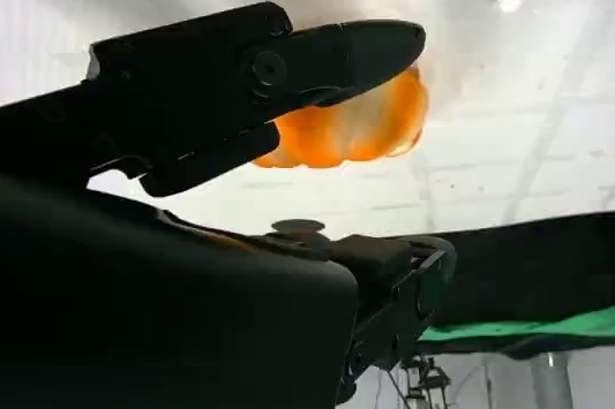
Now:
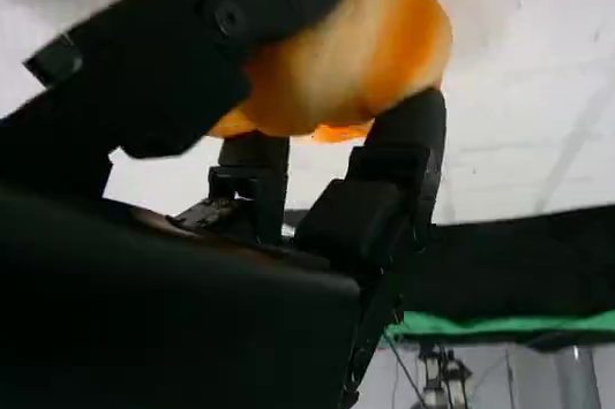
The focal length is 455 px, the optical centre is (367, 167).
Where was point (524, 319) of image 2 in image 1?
[499, 324]
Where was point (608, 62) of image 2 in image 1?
[552, 104]
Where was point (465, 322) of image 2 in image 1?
[446, 327]
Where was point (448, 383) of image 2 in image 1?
[429, 390]
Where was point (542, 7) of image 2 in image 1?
[500, 67]
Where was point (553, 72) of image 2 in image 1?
[511, 110]
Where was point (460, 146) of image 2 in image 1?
[440, 166]
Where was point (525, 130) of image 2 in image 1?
[492, 153]
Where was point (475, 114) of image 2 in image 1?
[452, 141]
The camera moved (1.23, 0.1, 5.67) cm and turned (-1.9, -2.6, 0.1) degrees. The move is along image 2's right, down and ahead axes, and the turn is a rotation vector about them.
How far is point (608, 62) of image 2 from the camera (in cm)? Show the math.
In image 1: (552, 104)
Lens distortion: small
Corrected for the turn = (552, 104) rotated by (1.9, 2.6, -0.1) degrees = (577, 87)
Shift in x = 577 − 608 = -31 px
Pixels from centre = 577 − 367 = 210 px
Depth = (focal length × move right − pixels from centre × move ahead) ÷ shift = (455 × 1.23 − 210 × 5.67) ÷ (-31) = (559.65 − 1190.7) ÷ (-31) = -631.05 ÷ (-31) = 20.4 cm
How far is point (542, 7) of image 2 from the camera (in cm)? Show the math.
In image 1: (500, 67)
Lens distortion: small
Corrected for the turn = (500, 67) rotated by (1.9, 2.6, -0.1) degrees = (524, 49)
Shift in y = 49 − 7 = 42 px
Pixels from centre = 49 − 167 = -118 px
Depth = (focal length × move down − pixels from centre × move ahead) ÷ shift = (455 × 0.1 − (-118) × 5.67) ÷ 42 = (45.5 − (-669.06)) ÷ 42 = 714.56 ÷ 42 = 17.0 cm
